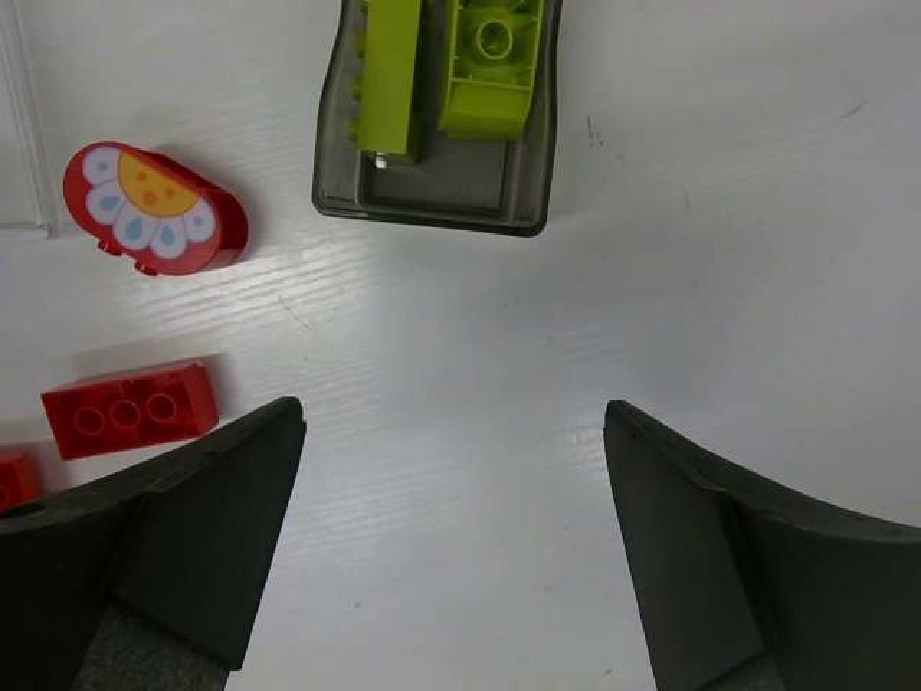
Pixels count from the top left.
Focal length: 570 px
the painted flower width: 3.3 centimetres
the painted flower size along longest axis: 4.9 centimetres
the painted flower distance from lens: 21.9 centimetres
